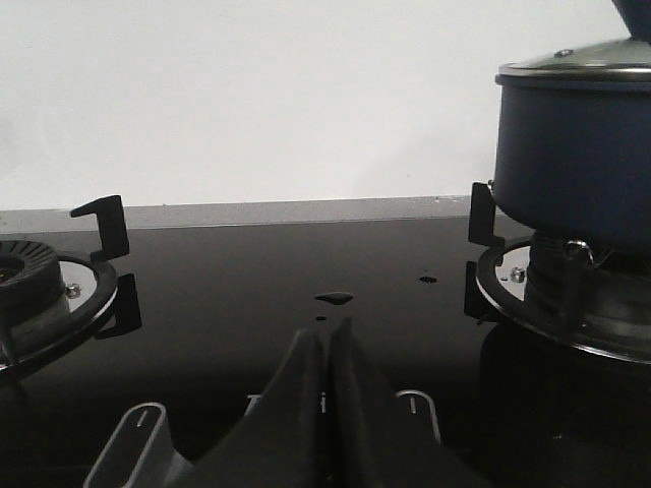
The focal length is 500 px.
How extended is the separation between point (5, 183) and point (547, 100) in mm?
574

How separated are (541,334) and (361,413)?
0.261 m

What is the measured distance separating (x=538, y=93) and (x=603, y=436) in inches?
6.70

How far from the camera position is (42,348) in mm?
301

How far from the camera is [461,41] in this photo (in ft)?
1.768

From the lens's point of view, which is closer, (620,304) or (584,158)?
(584,158)

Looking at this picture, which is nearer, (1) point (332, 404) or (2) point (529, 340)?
(1) point (332, 404)

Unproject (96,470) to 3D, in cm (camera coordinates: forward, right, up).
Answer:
(14.3, -6.5, -7.0)

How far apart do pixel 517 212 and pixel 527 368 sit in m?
0.090

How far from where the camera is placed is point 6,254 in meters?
0.362

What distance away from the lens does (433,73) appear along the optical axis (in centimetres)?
54.8

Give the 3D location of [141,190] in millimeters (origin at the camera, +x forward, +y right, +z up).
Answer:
(584, -214, 39)

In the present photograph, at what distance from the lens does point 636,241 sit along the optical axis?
0.253m

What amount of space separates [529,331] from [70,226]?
0.456m

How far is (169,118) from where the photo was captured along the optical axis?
0.556 metres

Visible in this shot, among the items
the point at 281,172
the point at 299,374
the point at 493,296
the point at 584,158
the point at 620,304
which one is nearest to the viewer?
the point at 299,374

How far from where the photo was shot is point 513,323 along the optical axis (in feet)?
1.030

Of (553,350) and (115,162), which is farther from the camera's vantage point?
(115,162)

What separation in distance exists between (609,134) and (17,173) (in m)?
0.586

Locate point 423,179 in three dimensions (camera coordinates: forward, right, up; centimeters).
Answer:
(58.7, 11.4, 5.2)

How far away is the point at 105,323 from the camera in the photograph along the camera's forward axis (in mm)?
337

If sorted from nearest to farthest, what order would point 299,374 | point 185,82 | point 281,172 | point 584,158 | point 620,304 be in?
point 299,374, point 584,158, point 620,304, point 185,82, point 281,172

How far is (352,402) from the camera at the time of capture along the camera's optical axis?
0.073 m
